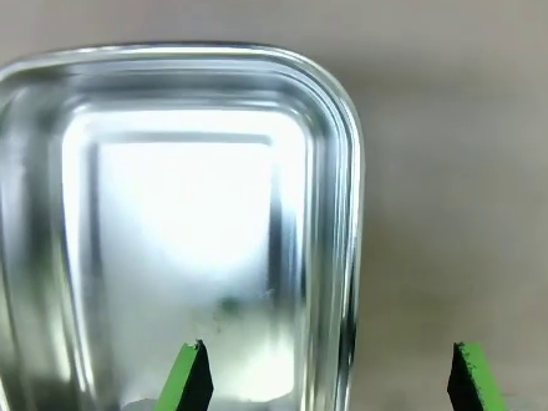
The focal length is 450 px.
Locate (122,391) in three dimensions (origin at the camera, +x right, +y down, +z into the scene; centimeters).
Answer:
(-7.3, 8.7, 19.3)

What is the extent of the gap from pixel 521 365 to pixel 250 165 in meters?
0.15

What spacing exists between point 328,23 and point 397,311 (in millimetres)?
120

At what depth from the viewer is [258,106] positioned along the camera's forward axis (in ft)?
0.55

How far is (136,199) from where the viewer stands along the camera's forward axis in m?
0.18

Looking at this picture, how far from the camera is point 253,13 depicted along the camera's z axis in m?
0.16

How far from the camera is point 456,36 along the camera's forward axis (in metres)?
0.16

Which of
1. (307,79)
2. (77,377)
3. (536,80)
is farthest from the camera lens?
(77,377)

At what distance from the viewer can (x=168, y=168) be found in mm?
174

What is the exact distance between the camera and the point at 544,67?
16.0cm

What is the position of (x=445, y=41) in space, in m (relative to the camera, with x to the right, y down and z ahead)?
(0.067, -0.065, 0.161)

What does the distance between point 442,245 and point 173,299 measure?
0.372 ft

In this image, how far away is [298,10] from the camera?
0.16m

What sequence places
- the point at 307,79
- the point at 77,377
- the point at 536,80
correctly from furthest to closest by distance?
the point at 77,377
the point at 536,80
the point at 307,79

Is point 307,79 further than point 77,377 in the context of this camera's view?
No

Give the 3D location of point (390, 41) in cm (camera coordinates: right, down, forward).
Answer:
(4.4, -6.4, 16.3)

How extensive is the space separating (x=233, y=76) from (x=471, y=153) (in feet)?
0.32

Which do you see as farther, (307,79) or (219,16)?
(219,16)

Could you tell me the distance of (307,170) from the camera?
0.559ft

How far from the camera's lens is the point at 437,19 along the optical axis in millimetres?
160

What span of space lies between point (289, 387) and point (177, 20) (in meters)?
0.16

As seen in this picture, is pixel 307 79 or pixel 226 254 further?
pixel 226 254

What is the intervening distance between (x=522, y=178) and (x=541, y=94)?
0.122 ft
